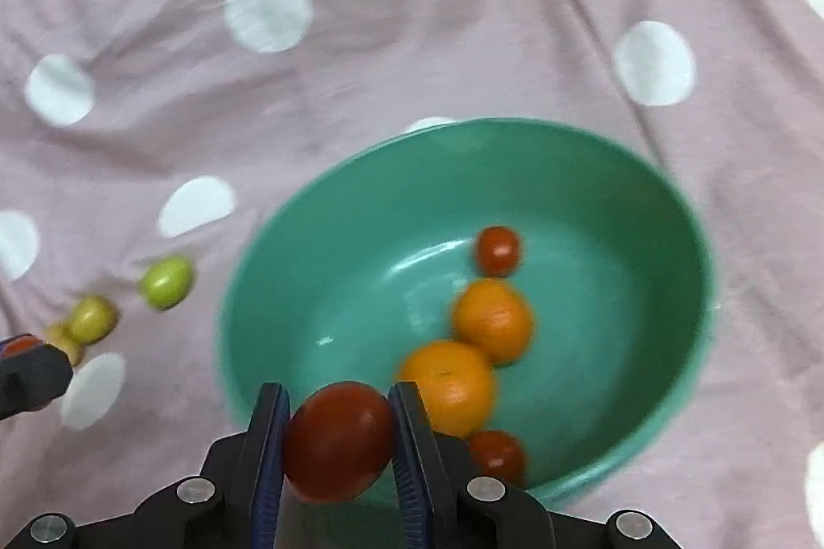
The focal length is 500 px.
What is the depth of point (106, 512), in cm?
24.7
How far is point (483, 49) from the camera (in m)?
0.38
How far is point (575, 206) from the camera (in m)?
0.24
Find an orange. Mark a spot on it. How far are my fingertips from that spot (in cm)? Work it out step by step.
Where the fingertips would meet: at (343, 404), depth ≈ 12.9 cm
Orange: at (490, 314), depth ≈ 21.3 cm
Ahead = object depth - fingertip depth = 21.3 - 12.9 = 8.4 cm
Right of the fingertips ≈ 6.6 cm
Down from the fingertips ≈ -1.6 cm
Distance = sqrt(ahead^2 + right^2 + down^2) = sqrt(8.4^2 + 6.6^2 + (-1.6)^2) = 10.8 cm
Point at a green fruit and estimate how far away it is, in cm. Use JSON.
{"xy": [169, 278], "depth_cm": 36.1}
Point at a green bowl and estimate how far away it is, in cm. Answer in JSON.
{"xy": [356, 274], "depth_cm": 28.6}
